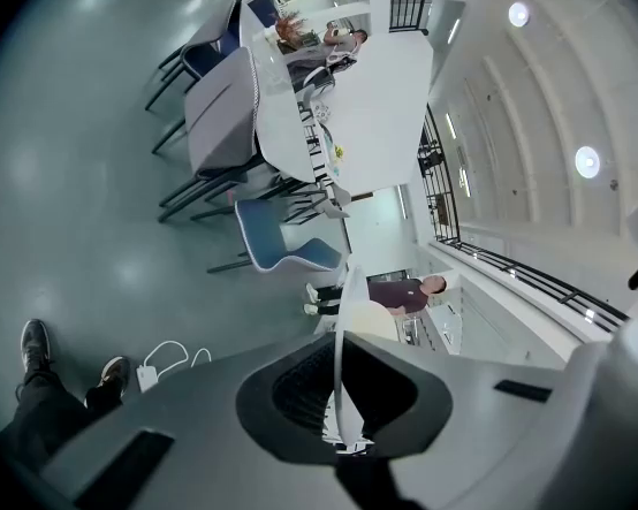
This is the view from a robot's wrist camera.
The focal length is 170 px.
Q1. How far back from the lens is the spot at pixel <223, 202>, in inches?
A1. Its depth is about 49.0 inches.

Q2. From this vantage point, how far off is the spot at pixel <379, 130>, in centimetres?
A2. It's about 295.5 centimetres away.

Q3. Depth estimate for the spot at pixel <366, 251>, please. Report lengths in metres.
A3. The camera is 5.984 metres from the spot at pixel <366, 251>.

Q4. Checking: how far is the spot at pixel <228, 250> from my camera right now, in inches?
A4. 48.5 inches from the camera.

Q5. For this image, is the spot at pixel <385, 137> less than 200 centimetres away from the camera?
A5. no

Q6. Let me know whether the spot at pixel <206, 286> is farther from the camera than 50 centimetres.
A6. yes

